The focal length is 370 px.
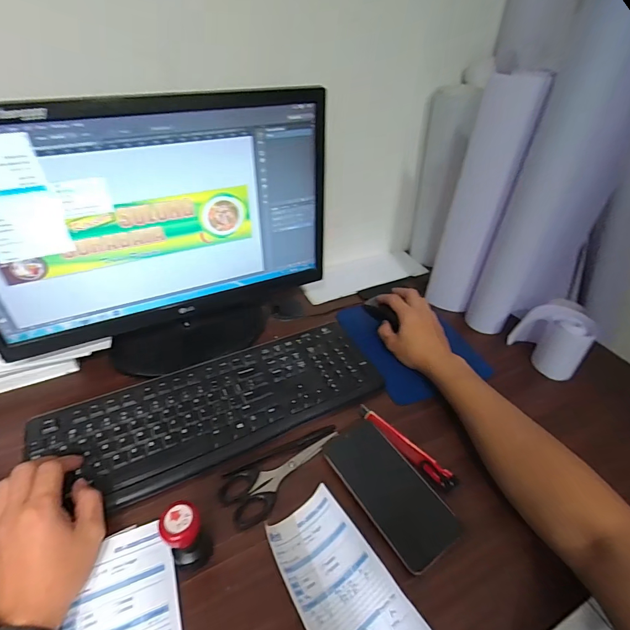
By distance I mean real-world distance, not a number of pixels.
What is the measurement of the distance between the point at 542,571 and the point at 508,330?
34.2 cm

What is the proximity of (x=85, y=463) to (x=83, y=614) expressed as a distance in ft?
0.46

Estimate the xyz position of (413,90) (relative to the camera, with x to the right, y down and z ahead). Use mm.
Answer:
(164, -374, 621)

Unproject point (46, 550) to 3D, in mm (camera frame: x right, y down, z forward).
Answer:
(-228, 199, 315)

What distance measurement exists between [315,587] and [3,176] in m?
0.49

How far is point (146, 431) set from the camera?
0.45 metres

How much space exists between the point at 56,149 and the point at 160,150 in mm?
96

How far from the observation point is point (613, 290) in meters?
0.78

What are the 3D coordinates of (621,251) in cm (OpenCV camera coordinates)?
(60.0, -12.5, 72.9)

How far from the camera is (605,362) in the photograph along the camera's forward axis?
2.173ft

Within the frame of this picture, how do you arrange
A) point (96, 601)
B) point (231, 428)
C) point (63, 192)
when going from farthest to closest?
1. point (231, 428)
2. point (63, 192)
3. point (96, 601)

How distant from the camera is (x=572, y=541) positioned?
34.1 centimetres

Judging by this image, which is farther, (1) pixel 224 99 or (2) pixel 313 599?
(1) pixel 224 99

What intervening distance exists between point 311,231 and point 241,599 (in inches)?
17.48

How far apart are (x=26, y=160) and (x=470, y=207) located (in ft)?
1.79

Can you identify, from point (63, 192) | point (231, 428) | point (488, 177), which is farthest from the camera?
point (488, 177)

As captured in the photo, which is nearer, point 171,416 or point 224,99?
point 224,99

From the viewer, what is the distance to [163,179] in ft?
1.40

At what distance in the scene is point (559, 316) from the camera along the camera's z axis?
0.54 m

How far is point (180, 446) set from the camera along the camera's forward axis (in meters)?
0.44

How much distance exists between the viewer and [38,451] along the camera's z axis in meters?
0.42

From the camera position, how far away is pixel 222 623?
0.33 metres

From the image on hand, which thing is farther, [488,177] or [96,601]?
[488,177]
